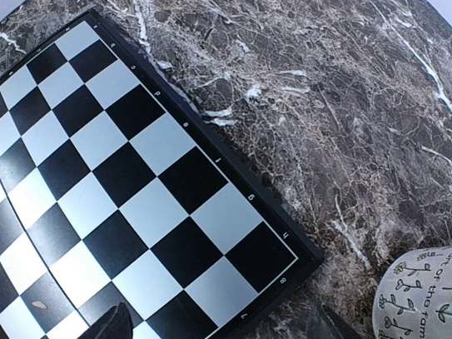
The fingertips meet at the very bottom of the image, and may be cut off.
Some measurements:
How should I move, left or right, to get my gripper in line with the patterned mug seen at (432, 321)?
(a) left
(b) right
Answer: b
